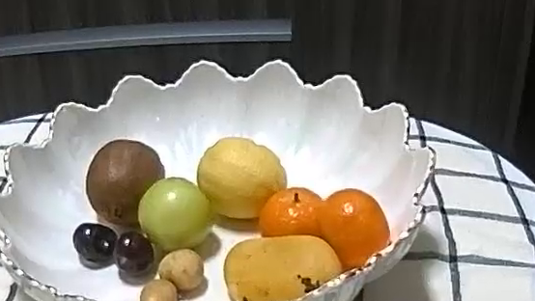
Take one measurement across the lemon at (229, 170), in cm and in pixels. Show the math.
Physical size ~ 5.4 cm
Edges: (205, 150), (266, 202)
Apparent size = sqrt((266 - 205)**2 + (202 - 150)**2) = 80 px
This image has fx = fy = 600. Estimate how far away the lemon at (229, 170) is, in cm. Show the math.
Depth = focal length * physical size / apparent size = 600 * 5.4 / 80 = 40.5 cm
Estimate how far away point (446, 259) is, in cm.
39.1
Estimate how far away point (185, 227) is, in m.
0.361
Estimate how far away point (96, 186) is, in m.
0.384
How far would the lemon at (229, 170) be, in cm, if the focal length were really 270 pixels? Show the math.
Depth = focal length * physical size / apparent size = 270 * 5.4 / 80 = 18.2 cm
